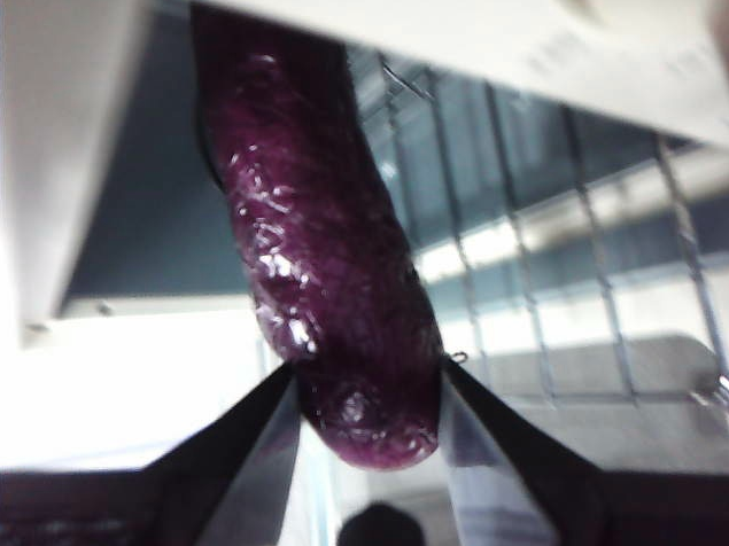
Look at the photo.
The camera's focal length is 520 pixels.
the point at [441, 60] distance from lens: 6.3 cm
the eggplant at pixel [332, 296] distance from lens: 10.7 cm
the point at [667, 268] distance from lens: 18.8 cm
the point at [237, 289] distance from lens: 32.2 cm
the point at [656, 193] distance from lens: 19.0 cm
